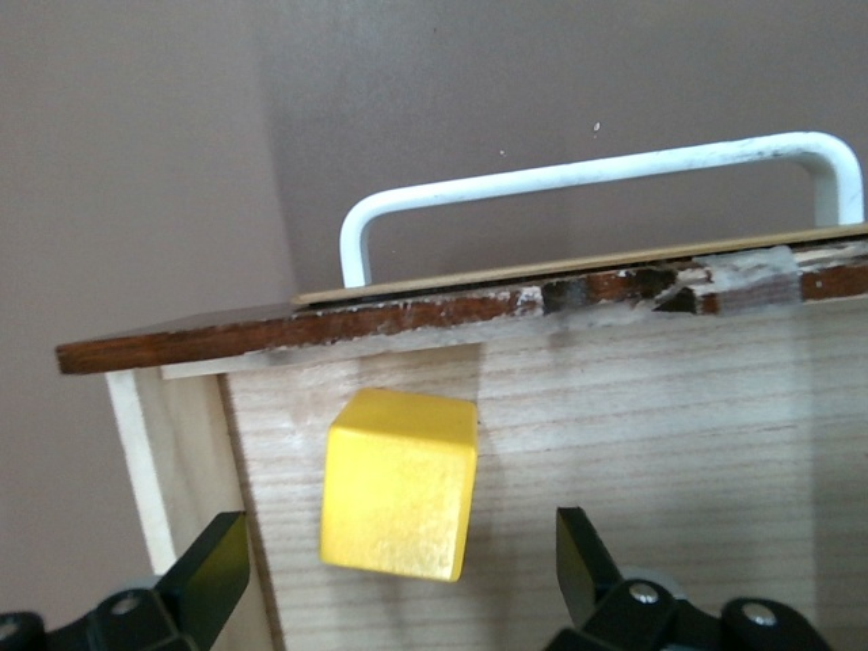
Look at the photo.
Along the tool axis, the handle sits beyond the tool tip by 0.9 cm.
The horizontal offset in the image from the tool tip to the handle is 13.3 cm to the right.
The yellow block sits 2.2 cm from the gripper's fingertips.
Per the wrist feed, pointing the jaws at the handle needs a move up.
